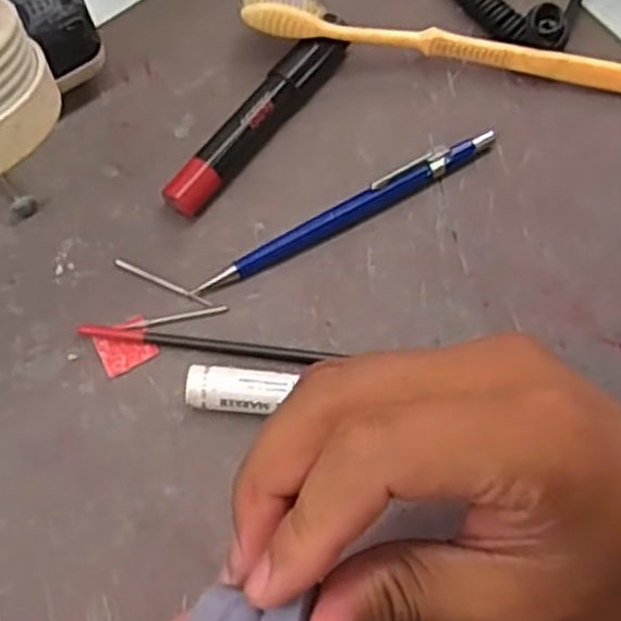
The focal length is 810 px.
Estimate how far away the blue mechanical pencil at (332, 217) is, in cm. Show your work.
Edges: (198, 294), (495, 134)
Physical span across the line of sight ~ 13.6 cm
Span in pixels = sqrt((495 - 198)**2 + (294 - 134)**2) = 337 px
Distance = focal length * physical span / span in pixels = 810 * 13.6 / 337 = 32.7 cm
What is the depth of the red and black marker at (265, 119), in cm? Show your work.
Edges: (330, 41), (174, 211)
Physical span across the line of sight ~ 9.7 cm
Span in pixels = sqrt((330 - 174)**2 + (211 - 41)**2) = 231 px
Distance = focal length * physical span / span in pixels = 810 * 9.7 / 231 = 34.0 cm
